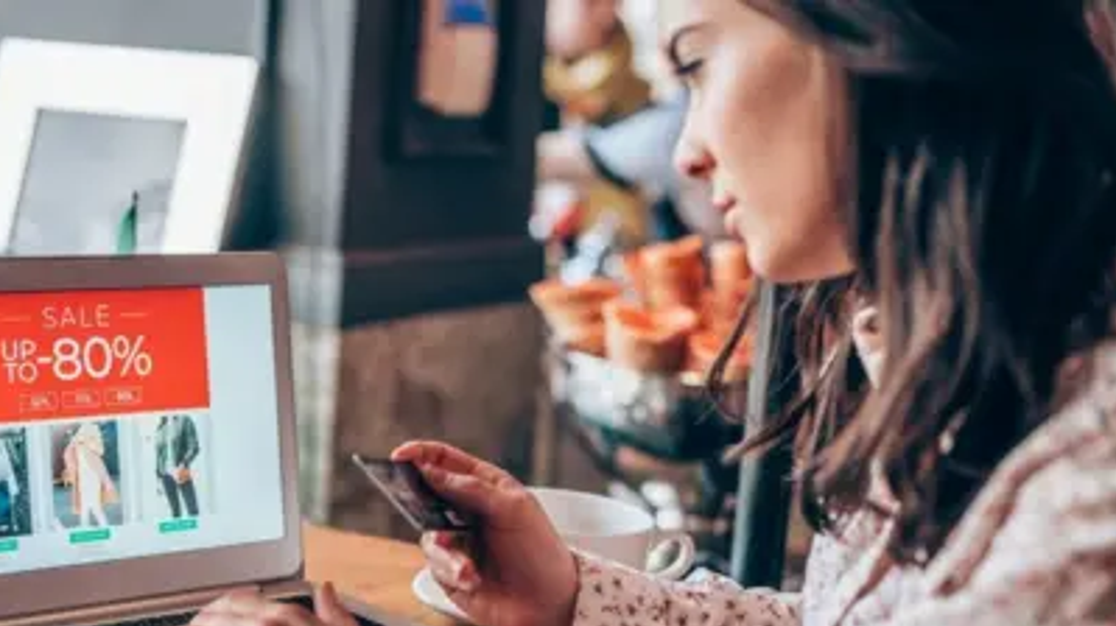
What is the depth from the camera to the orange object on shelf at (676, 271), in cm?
209.6
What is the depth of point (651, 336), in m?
1.85
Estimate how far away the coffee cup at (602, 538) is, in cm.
130.4
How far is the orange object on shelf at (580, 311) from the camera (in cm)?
204.1
